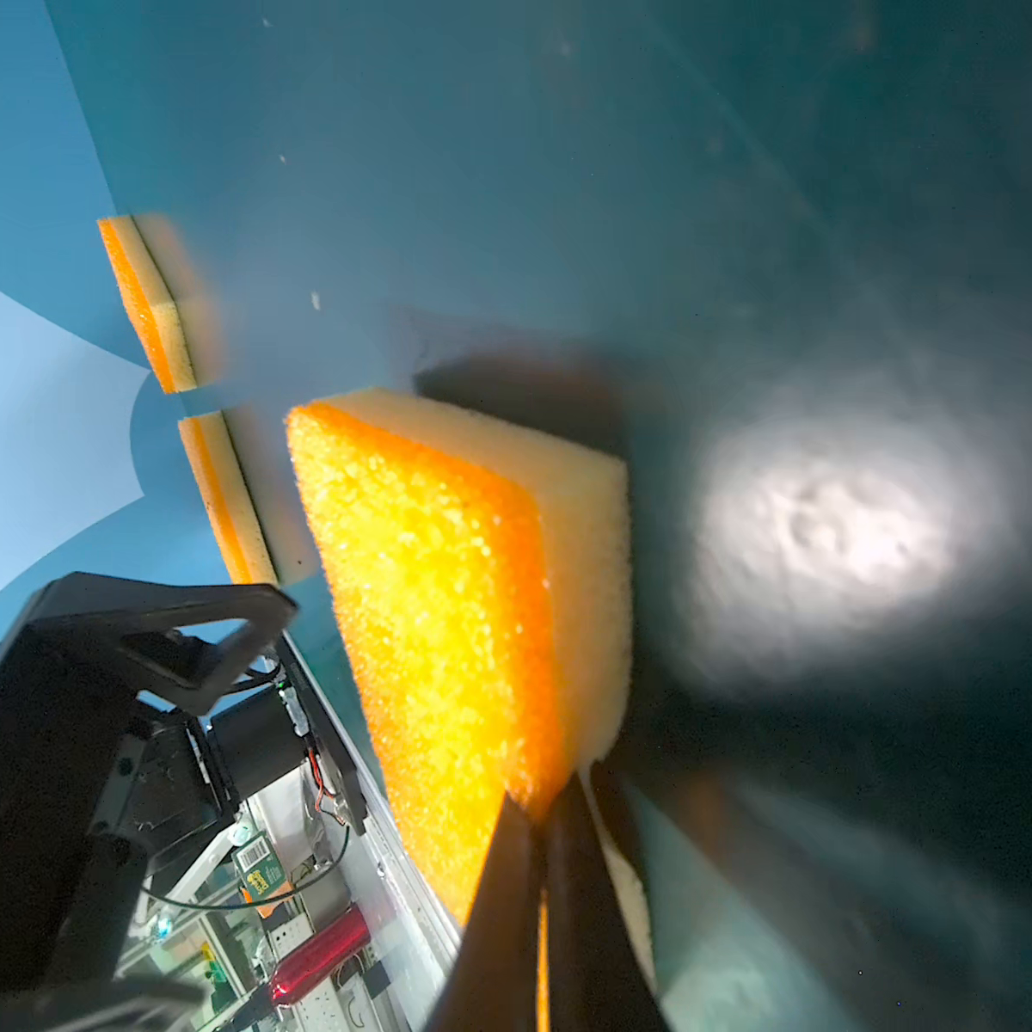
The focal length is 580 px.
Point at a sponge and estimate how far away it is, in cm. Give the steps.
Pixel: (150, 306)
Opposite edges: (110, 218), (187, 389)
Size in the image = sqrt((187 - 110)^2 + (389 - 218)^2) = 188 px
True size ≈ 12.8 cm
Distance from the camera = focal length * true size / size in the image = 580 * 12.8 / 188 = 39.5 cm
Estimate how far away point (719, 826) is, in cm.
8.4
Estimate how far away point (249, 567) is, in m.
0.375
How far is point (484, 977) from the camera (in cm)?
6.1
